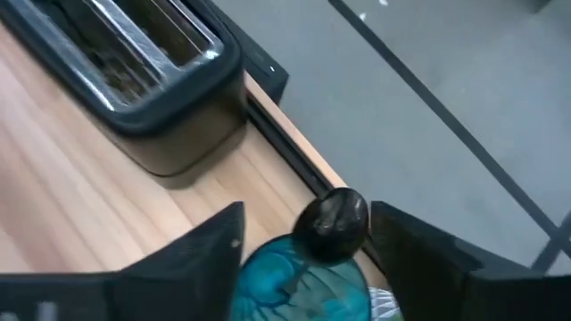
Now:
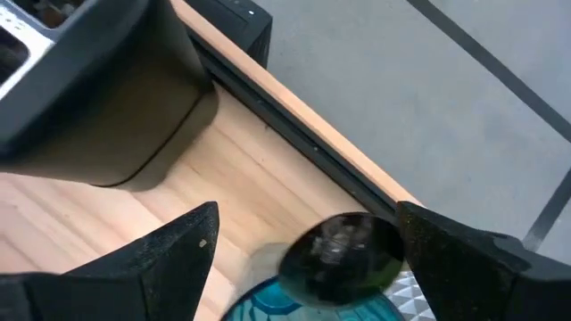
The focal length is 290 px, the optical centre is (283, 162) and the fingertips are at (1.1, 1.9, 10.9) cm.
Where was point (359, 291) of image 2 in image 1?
[338, 254]
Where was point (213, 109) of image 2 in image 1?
[243, 137]
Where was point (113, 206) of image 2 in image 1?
[151, 198]
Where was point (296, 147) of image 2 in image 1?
[300, 175]
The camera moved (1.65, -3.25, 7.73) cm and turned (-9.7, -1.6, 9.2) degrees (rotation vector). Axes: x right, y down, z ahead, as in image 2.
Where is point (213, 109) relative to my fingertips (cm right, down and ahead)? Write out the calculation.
In image 1: (243, 137)
Lens distortion: small
Corrected for the turn = (243, 137) rotated by (9.7, 1.6, -9.2) degrees = (243, 93)
Shift in x = 243 - 213 = 30 px
Pixels from centre = 243 - 283 = -40 px
Depth = (focal length × move right - pixels from centre × move ahead) / shift = (290 × 1.65 - (-40) × 7.73) / 30 = (478.5 - (-309.2)) / 30 = 787.7 / 30 = 26.3 cm
Right of the camera = (x - centre x) × depth / focal length = (213 - 283) × 26.3 / 290 = -6.3 cm
Down from the camera = (y - centre y) × depth / focal length = (109 - 162) × 26.3 / 290 = -4.8 cm
From the fingertips = (right, down, depth) - fingertips = (-6.3, -4.8, 26.3) - (1.1, 1.9, 10.9) = (-7.4, -6.7, 15.4) cm
Would closing now pinch that exact spot? no
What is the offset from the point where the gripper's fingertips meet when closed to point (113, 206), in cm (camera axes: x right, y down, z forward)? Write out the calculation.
In image 1: (151, 198)
Lens distortion: small
Corrected for the turn = (151, 198) rotated by (9.7, 1.6, -9.2) degrees = (166, 168)
Shift in x = 166 - 113 = 53 px
Pixels from centre = 166 - 283 = -117 px
Depth = (focal length × move right - pixels from centre × move ahead) / shift = (290 × 1.65 - (-117) × 7.73) / 53 = (478.5 - (-904.41)) / 53 = 1382.91 / 53 = 26.1 cm
Right of the camera = (x - centre x) × depth / focal length = (113 - 283) × 26.1 / 290 = -15.3 cm
Down from the camera = (y - centre y) × depth / focal length = (206 - 162) × 26.1 / 290 = 4.0 cm
From the fingertips = (right, down, depth) - fingertips = (-15.3, 4.0, 26.1) - (1.1, 1.9, 10.9) = (-16.4, 2.1, 15.2) cm
Would closing now pinch that exact spot? no
